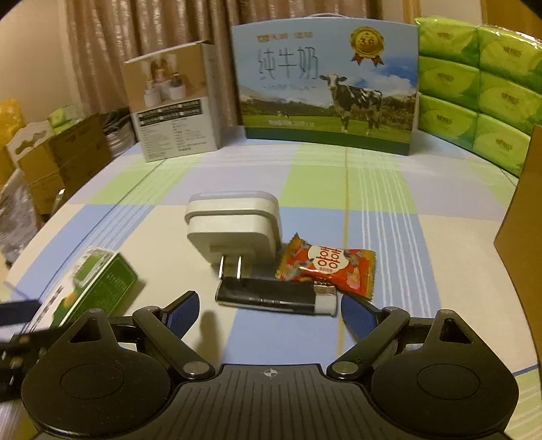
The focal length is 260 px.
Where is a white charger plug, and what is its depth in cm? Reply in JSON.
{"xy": [240, 223], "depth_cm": 15.4}
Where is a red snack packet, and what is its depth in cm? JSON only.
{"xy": [349, 269], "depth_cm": 16.7}
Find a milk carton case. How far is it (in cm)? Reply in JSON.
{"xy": [324, 80], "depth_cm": 30.3}
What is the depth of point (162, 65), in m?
0.285
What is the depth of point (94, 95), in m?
1.192
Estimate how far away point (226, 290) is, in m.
0.170
